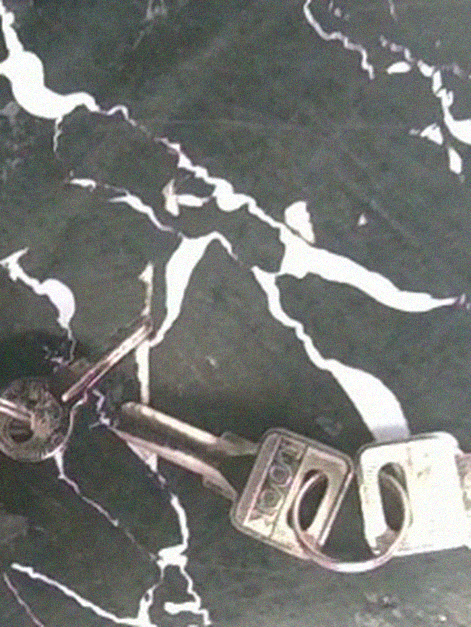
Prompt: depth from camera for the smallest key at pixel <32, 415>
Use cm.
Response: ~15.7 cm

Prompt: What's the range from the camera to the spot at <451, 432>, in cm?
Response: ~14.8 cm

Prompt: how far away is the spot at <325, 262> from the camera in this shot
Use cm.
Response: ~15.9 cm

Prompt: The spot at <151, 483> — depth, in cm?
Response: ~15.1 cm

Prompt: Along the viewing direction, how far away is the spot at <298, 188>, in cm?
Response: ~16.3 cm

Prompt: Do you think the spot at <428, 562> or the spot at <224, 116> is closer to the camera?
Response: the spot at <428, 562>

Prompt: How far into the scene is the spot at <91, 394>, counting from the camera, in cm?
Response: ~15.7 cm

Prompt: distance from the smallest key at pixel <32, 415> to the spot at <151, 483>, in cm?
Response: ~2.5 cm

